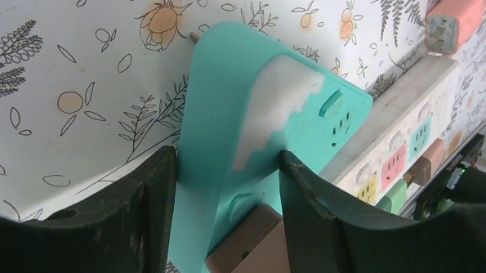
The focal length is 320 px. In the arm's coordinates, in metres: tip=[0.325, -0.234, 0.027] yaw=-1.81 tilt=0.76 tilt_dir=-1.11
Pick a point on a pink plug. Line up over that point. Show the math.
Pink plug: at (453, 20)
Spot straight below the gripper: (225, 155)
Error right in the image: about 0.229 m
Error up in the image: about 0.045 m
Image right, in the arm's axes = (cos(yaw), sin(yaw)) = (cos(-1.81), sin(-1.81)) = (-0.237, -0.972)
Image up, in the arm's axes = (-sin(yaw), cos(yaw)) = (0.972, -0.237)
Move = error right * image right + error up * image up = 0.229 * (-0.237, -0.972) + 0.045 * (0.972, -0.237) = (-0.011, -0.233) m
Goal = tip + move = (0.325, -0.234) + (-0.011, -0.233) = (0.314, -0.467) m
Length of the move = sqrt((-0.011)^2 + (-0.233)^2) = 0.233 m
Lined up already (within 0.02 m)? 0.233 >= 0.02, so no
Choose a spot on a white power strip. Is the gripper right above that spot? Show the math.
White power strip: at (410, 114)
Spot straight below the gripper: (225, 155)
Error right in the image: about 0.175 m
Error up in the image: about -0.023 m, after correcting for the viewing angle (in raw pixels, the point is above the landing spot)
Image right, in the arm's axes = (cos(yaw), sin(yaw)) = (cos(-1.81), sin(-1.81)) = (-0.237, -0.972)
Image up, in the arm's axes = (-sin(yaw), cos(yaw)) = (0.972, -0.237)
Move = error right * image right + error up * image up = 0.175 * (-0.237, -0.972) + (-0.023) * (0.972, -0.237) = (-0.064, -0.165) m
Goal = tip + move = (0.325, -0.234) + (-0.064, -0.165) = (0.261, -0.399) m
Length of the move = sqrt((-0.064)^2 + (-0.165)^2) = 0.177 m
Lined up (within 0.02 m)? 0.177 >= 0.02, so no
